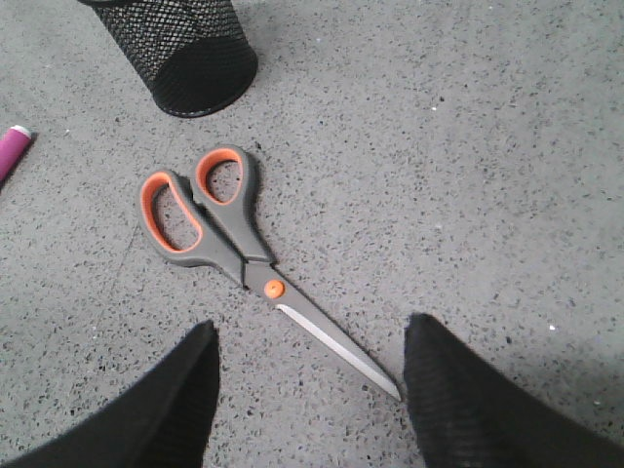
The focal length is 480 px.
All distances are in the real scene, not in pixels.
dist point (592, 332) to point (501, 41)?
19.1 centimeters
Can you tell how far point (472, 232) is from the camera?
24.3 centimeters
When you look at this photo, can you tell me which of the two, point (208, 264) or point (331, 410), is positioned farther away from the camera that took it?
Point (208, 264)
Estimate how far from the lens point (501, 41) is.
30.6 centimeters
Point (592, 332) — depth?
20.7 centimeters
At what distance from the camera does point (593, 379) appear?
19.8 centimeters
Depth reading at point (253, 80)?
34.5 centimeters
